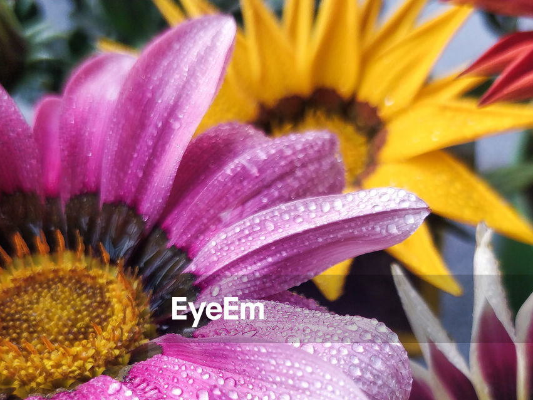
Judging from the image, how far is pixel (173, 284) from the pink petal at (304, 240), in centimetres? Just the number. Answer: 2.3
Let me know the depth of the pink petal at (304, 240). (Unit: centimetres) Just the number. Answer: 11.0
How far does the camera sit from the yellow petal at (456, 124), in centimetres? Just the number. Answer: 14.1
